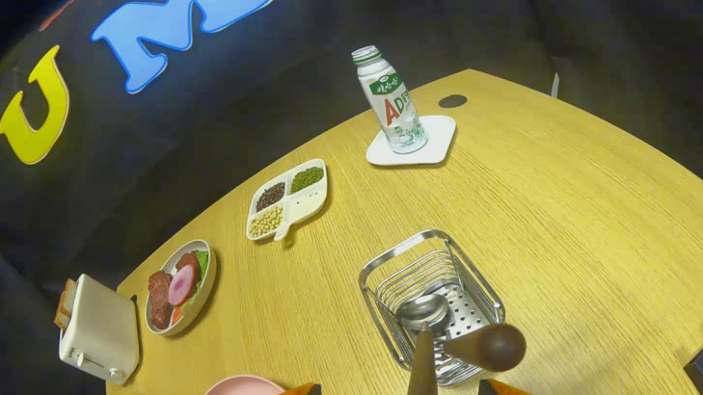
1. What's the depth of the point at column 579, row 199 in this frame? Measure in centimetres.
29.2 cm
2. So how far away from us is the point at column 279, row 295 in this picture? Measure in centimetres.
38.8 cm
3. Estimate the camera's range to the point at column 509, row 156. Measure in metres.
0.404 m
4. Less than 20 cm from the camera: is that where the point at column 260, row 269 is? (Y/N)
N
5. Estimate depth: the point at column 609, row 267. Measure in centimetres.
21.5 cm
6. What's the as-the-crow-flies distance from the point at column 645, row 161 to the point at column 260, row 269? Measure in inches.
22.8 in
